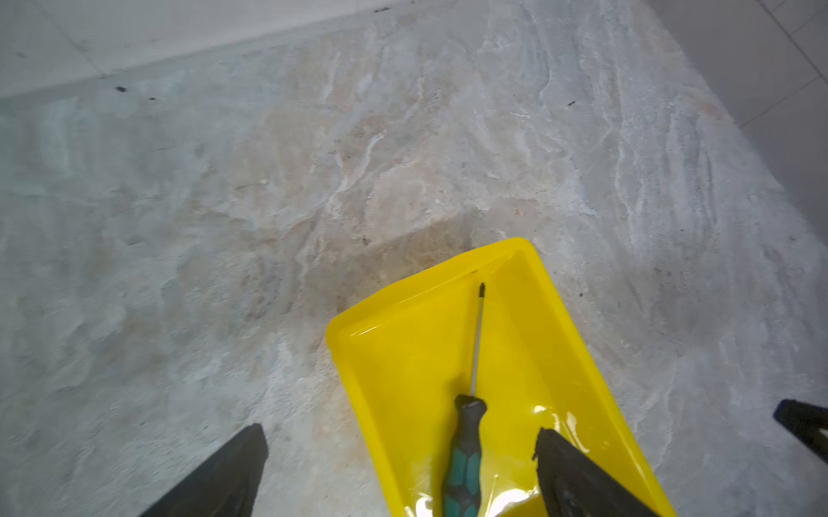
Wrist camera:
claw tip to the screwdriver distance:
18.9 centimetres
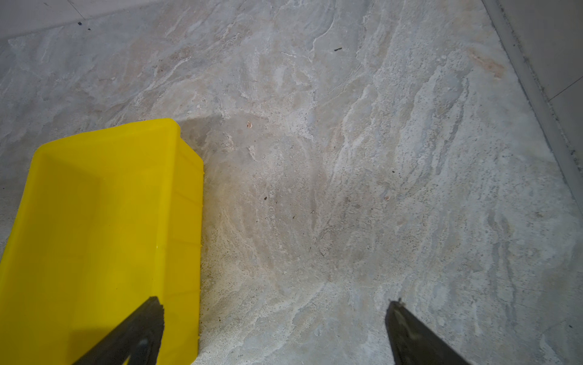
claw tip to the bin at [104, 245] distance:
29.0 centimetres
